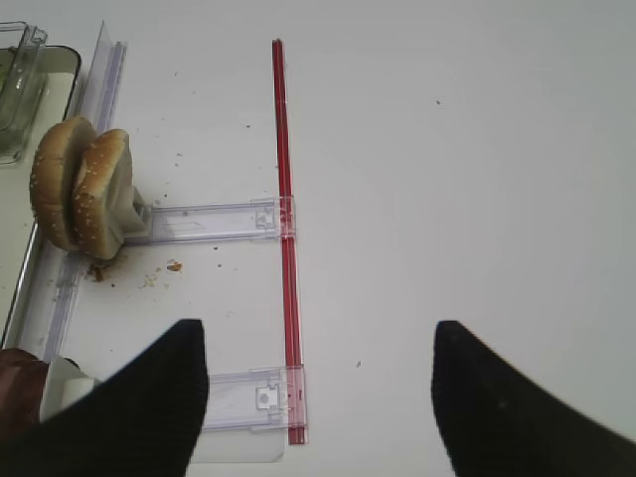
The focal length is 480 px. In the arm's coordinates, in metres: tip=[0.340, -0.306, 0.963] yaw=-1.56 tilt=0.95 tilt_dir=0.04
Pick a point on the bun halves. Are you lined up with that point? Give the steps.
Bun halves: at (78, 184)
Going straight down, the gripper lands at: (328, 455)
Error right in the picture ~ -0.136 m
Error up in the picture ~ 0.126 m
Picture right, in the arm's axes = (cos(yaw), sin(yaw)) = (cos(-1.56), sin(-1.56)) = (0.011, -1.000)
Picture up, in the arm's axes = (-sin(yaw), cos(yaw)) = (1.000, 0.011)
Move = error right * picture right + error up * picture up = -0.136 * (0.011, -1.000) + 0.126 * (1.000, 0.011) = (0.125, 0.137) m
Target = tip + move = (0.340, -0.306) + (0.125, 0.137) = (0.465, -0.169) m
Length of the move = sqrt(0.125**2 + 0.137**2) = 0.185 m
Lined up (within 0.02 m)? 0.185 >= 0.02, so no
